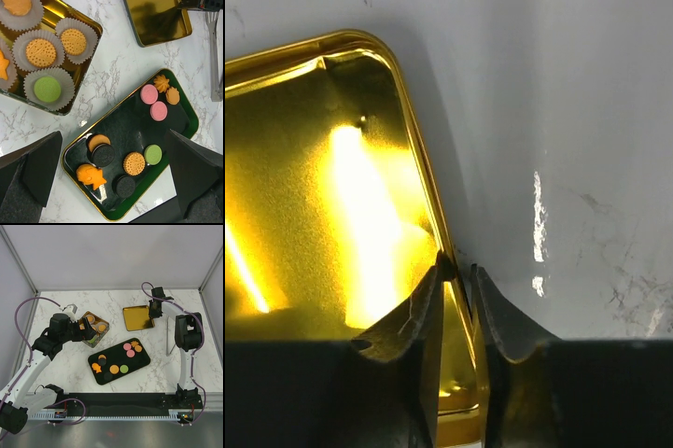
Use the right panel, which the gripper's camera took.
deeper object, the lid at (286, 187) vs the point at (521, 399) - The lid at (286, 187).
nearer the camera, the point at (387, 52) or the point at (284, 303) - The point at (387, 52).
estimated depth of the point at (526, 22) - 0.120 m.
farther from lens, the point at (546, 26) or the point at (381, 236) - The point at (381, 236).
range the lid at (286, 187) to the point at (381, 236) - 0.042 m.
